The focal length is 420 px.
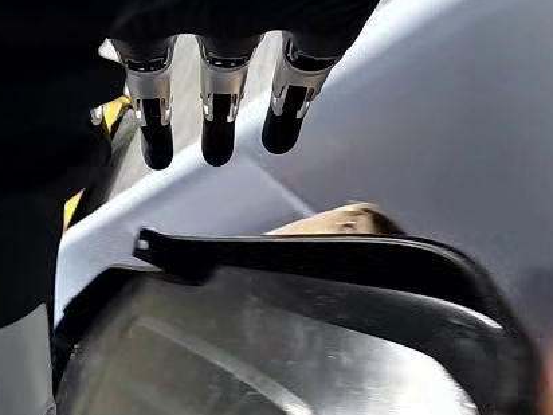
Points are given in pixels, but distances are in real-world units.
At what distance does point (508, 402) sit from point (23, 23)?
12.0 cm

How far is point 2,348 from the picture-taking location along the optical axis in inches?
2.52

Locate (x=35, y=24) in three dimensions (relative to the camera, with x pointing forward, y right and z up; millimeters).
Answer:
(46, -28, 21)

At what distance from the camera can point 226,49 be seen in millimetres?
117

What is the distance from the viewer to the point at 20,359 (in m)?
0.068

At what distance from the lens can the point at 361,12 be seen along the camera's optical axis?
8.6 centimetres

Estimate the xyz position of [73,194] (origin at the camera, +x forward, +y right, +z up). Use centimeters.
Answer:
(6.2, -3.1, 0.2)

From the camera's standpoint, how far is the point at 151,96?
0.146 metres

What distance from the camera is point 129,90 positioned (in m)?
0.148

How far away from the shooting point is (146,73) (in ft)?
0.441

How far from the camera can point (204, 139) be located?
183 millimetres

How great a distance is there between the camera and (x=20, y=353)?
0.068 metres

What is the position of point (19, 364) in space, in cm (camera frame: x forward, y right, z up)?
(6.8, -4.6, -2.8)
